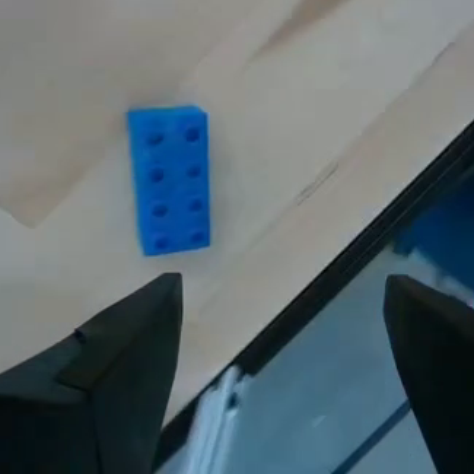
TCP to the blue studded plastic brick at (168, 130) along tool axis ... 10.3 cm
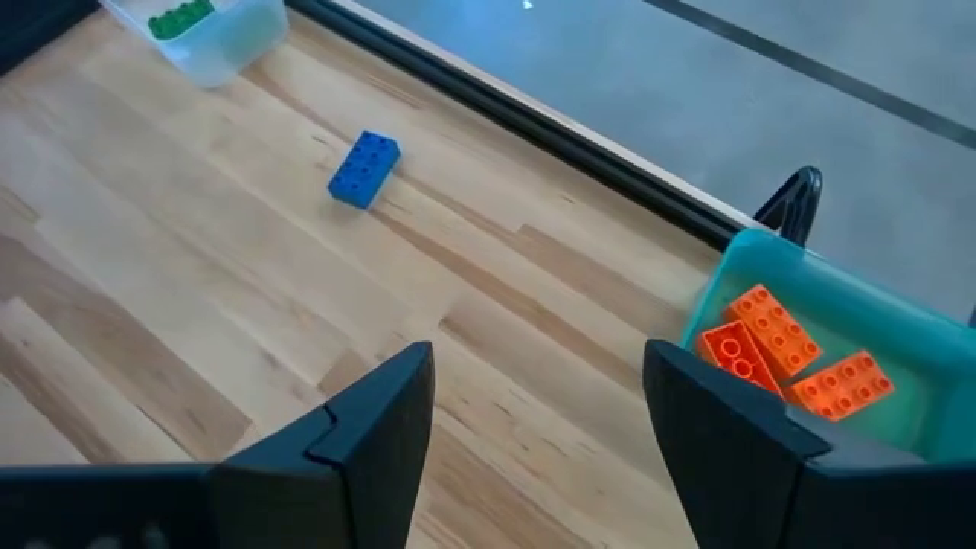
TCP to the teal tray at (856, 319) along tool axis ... 22.8 cm
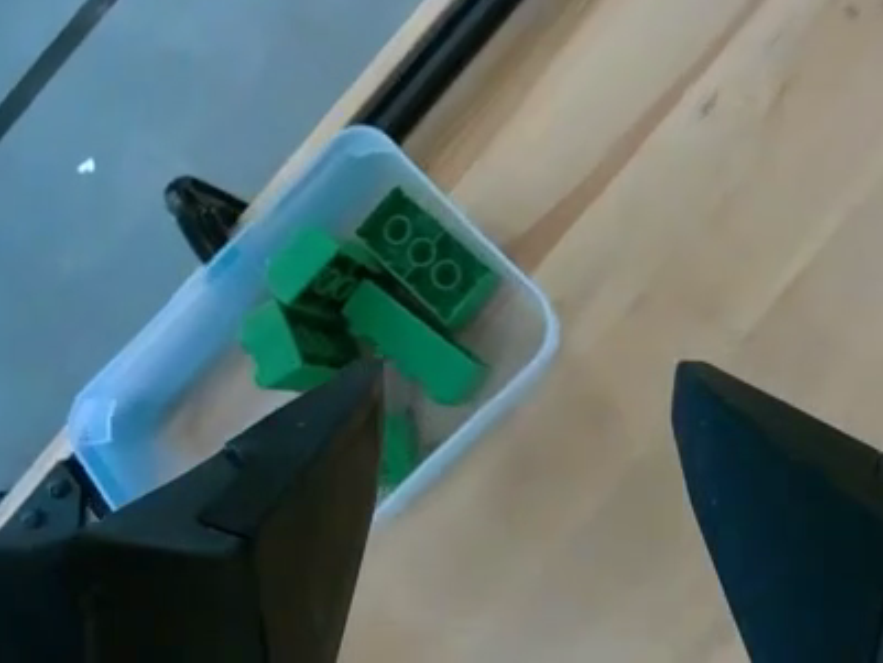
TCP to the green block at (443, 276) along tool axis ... 20.3 cm
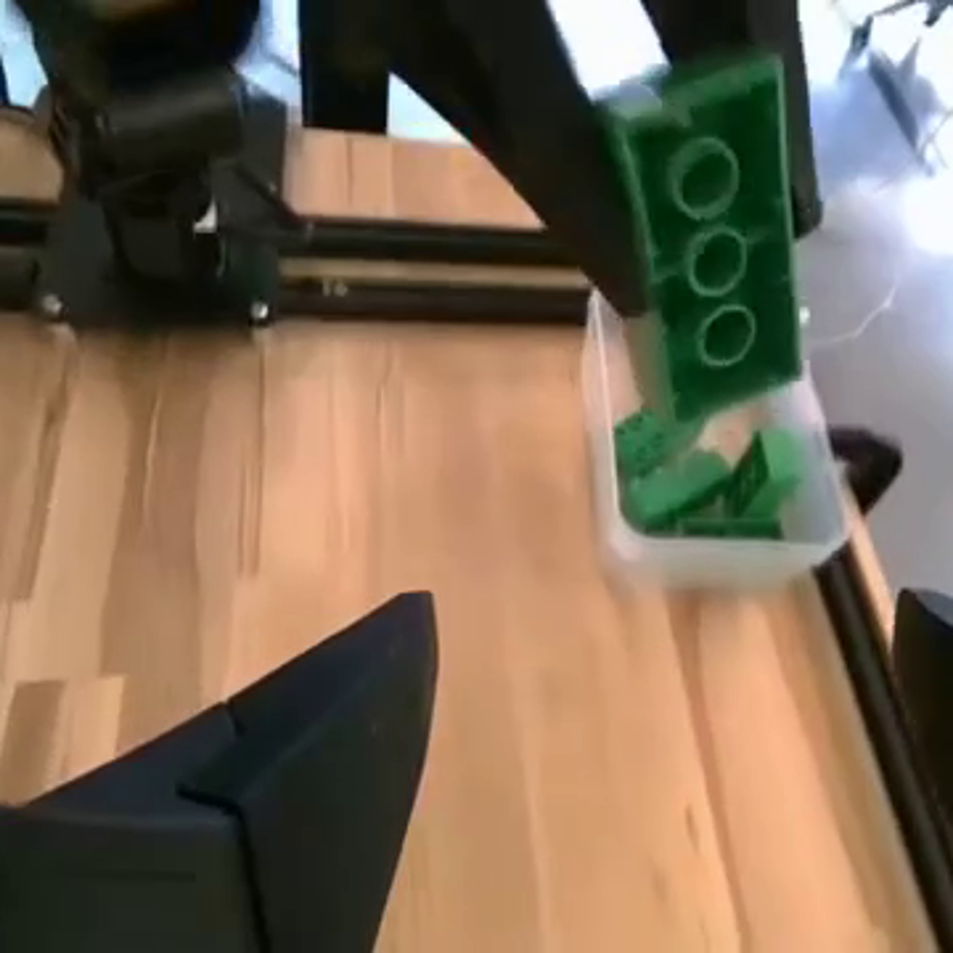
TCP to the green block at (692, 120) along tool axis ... 6.9 cm
